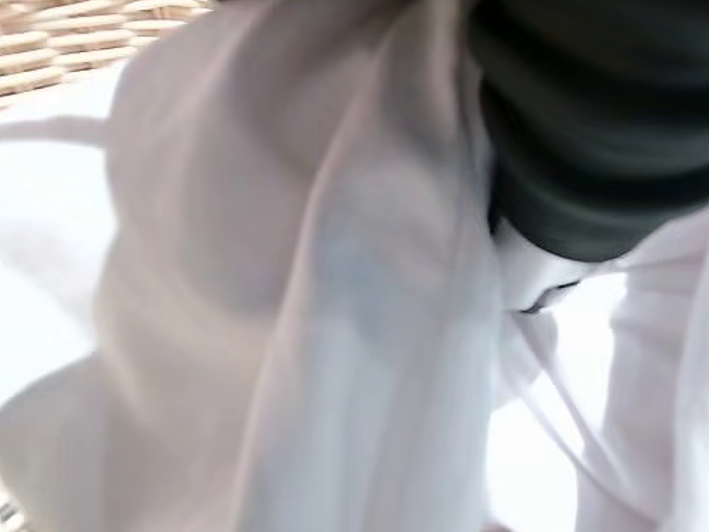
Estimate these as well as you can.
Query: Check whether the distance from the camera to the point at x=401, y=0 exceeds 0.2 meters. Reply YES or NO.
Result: NO
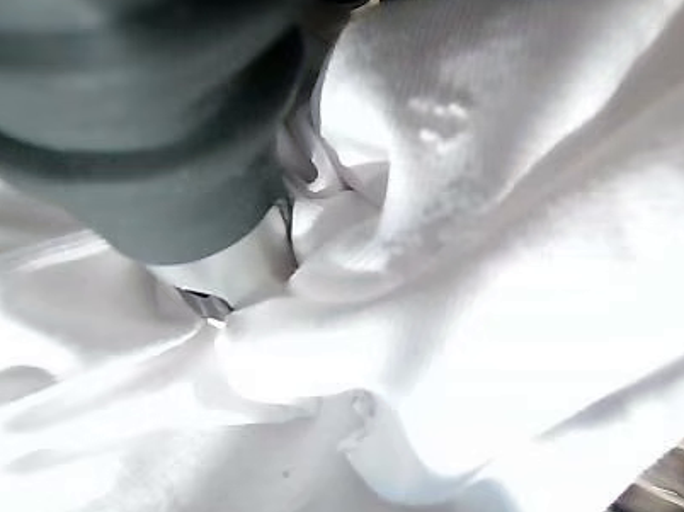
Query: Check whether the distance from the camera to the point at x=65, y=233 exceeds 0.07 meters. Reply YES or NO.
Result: YES
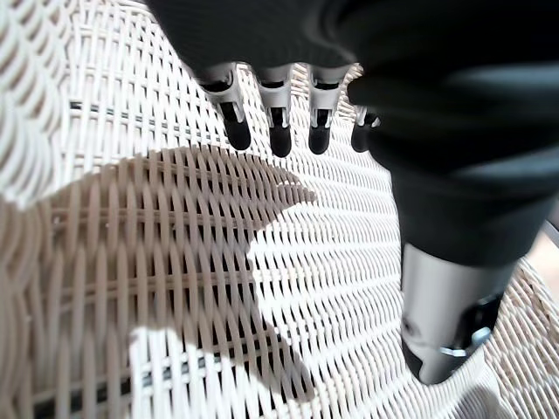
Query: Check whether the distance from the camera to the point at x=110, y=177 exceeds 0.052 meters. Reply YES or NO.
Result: YES
